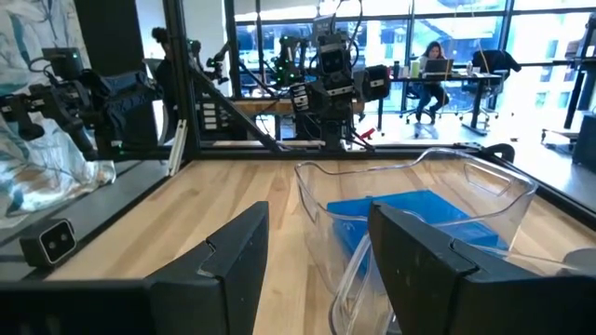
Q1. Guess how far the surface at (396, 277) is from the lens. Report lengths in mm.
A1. That's 87 millimetres.

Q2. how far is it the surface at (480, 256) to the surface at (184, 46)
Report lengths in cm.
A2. Around 72.3 centimetres.

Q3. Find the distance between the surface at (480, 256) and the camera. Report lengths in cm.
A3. 6.7 centimetres, roughly.

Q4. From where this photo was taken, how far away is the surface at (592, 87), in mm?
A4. 3030 millimetres.

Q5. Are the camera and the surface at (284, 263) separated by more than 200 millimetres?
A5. Yep

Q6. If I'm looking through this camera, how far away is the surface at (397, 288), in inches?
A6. Its depth is about 3.4 inches.

